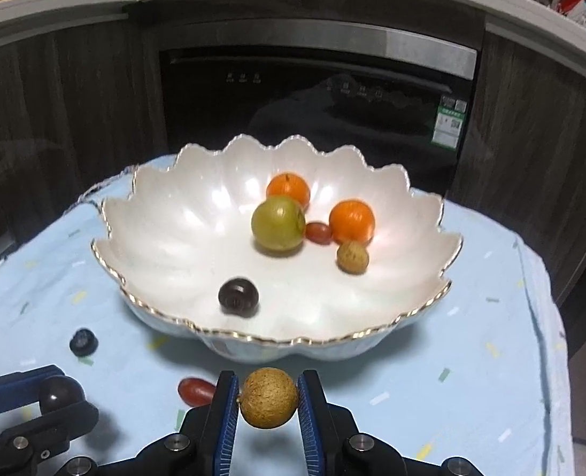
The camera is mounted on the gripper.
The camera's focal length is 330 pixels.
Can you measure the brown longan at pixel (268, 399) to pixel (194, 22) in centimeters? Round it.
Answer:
65 centimeters
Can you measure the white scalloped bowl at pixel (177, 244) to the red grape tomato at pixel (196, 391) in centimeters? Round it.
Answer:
15 centimeters
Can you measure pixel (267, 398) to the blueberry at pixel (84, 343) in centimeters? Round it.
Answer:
17 centimeters
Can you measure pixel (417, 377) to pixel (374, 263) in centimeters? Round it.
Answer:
11 centimeters
